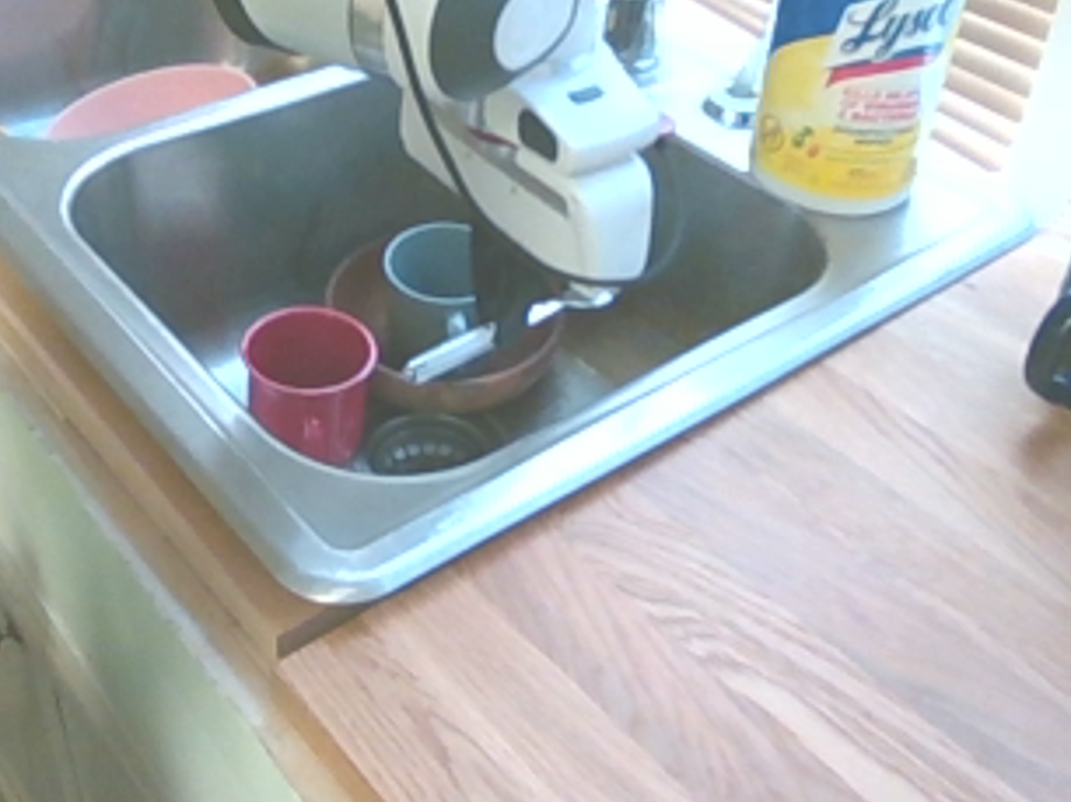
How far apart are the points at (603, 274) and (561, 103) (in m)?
0.096
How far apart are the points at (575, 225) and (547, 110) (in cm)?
6.7
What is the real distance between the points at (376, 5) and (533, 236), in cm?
20.3
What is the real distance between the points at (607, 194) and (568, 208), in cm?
3.1
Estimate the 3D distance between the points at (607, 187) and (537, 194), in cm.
5.6
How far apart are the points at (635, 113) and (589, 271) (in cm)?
8.7
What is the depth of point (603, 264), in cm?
74.6
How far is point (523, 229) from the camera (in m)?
0.798
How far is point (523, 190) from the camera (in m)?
0.786
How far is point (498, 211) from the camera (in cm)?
81.6
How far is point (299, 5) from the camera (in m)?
0.670
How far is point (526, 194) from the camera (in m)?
0.784
